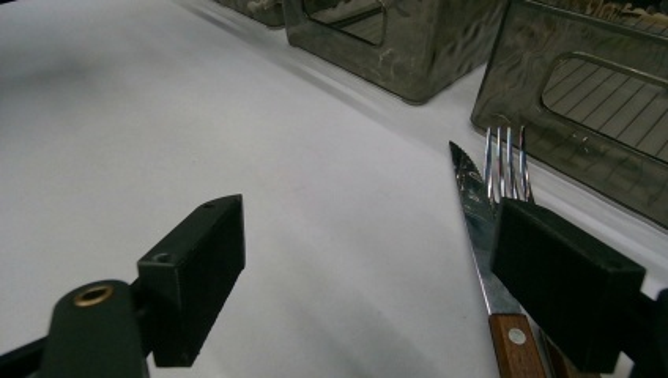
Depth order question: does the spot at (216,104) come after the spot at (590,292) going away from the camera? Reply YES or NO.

YES

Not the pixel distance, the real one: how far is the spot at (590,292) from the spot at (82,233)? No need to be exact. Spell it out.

twenty-one centimetres

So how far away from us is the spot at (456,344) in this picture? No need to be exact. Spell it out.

thirteen centimetres

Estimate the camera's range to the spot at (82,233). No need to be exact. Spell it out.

eighteen centimetres

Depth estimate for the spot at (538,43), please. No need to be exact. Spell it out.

sixteen centimetres

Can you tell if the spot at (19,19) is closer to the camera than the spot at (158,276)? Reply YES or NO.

NO

